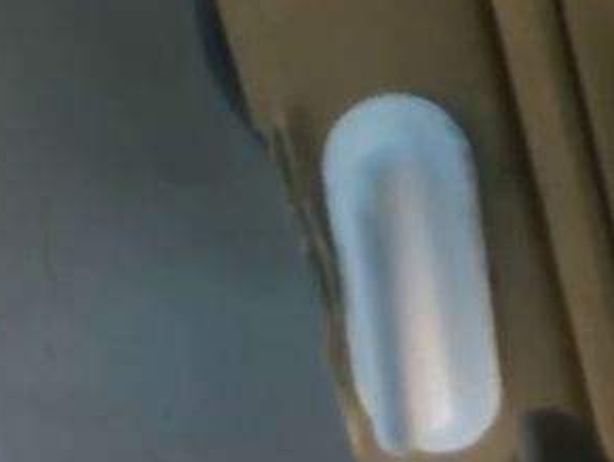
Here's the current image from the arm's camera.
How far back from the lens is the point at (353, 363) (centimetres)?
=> 13.6 cm
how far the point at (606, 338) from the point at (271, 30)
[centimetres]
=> 4.6 cm
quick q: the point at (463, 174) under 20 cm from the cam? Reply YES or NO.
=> YES
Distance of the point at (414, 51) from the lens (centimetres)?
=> 12.5 cm
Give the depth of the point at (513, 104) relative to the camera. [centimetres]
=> 12.3 cm
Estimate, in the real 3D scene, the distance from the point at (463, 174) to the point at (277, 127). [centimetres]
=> 2.1 cm
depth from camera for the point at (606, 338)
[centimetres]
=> 12.8 cm
